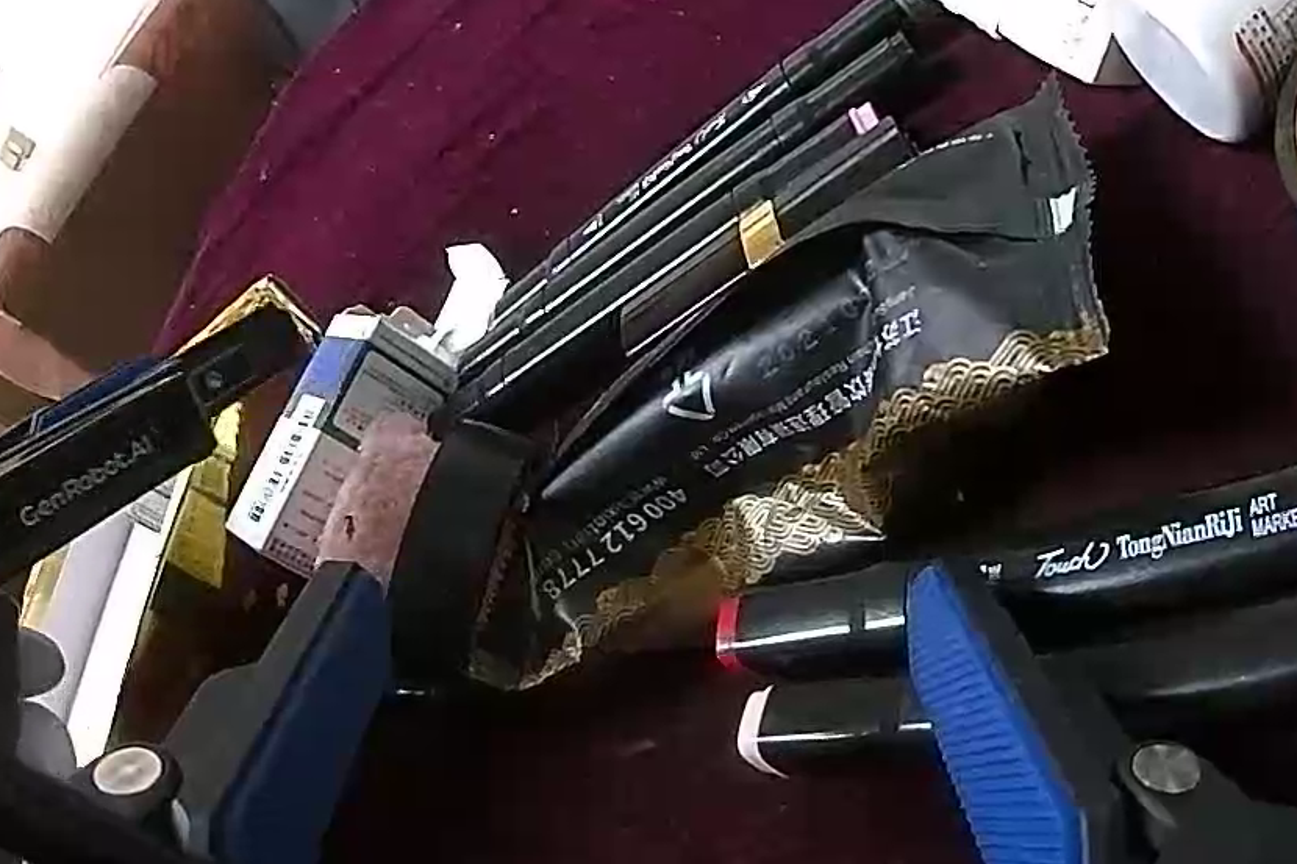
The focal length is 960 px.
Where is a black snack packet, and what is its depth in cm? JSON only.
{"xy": [763, 438], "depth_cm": 14.3}
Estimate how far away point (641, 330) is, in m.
0.206
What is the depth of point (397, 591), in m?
0.162
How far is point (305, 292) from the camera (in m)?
0.448
